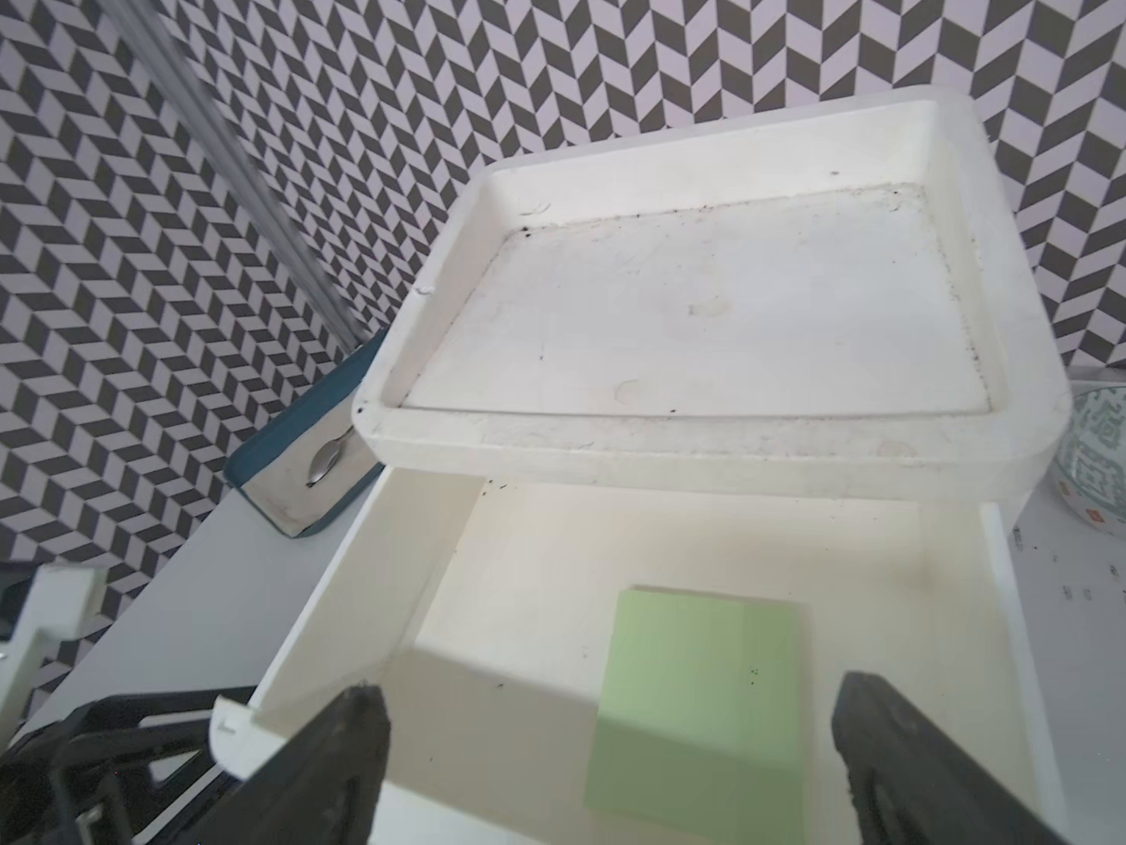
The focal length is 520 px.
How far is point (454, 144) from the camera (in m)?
0.53
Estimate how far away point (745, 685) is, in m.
0.20
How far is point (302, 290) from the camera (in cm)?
74.1
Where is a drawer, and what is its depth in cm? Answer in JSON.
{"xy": [464, 598], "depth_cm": 27.2}
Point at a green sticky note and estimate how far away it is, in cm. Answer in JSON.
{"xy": [701, 734], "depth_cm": 19.7}
